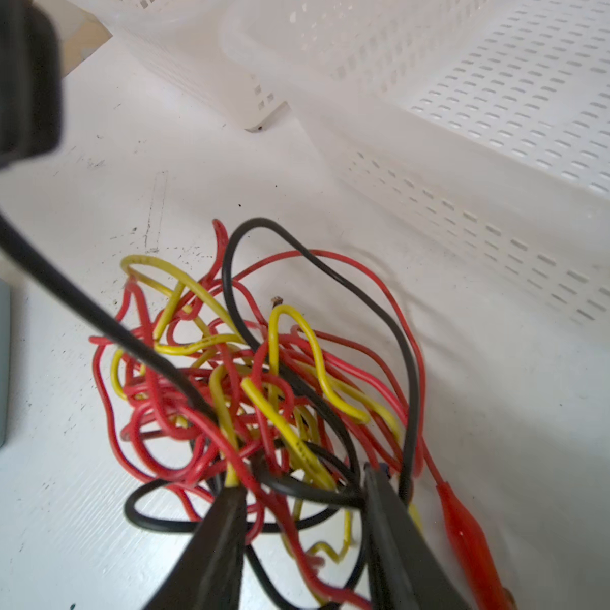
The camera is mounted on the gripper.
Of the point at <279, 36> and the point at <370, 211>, the point at <370, 211> is lower.
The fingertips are 8.0 cm off the table.
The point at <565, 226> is 10.2 cm above the table.
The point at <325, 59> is 6.1 cm above the table.
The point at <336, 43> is 6.3 cm above the table.
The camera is 18.3 cm above the table.
